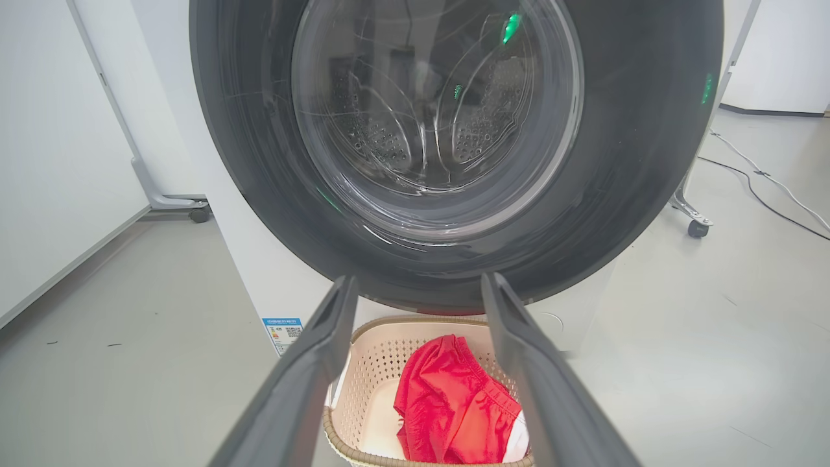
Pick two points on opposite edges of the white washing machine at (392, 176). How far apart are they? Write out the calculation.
Actual size ≈ 51.6 cm
Edge pixels: (200, 176), (681, 176)
Size in the image = 681 − 200 = 481 px
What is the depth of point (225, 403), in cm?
52.7
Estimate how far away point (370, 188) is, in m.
0.43
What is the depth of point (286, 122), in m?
0.36
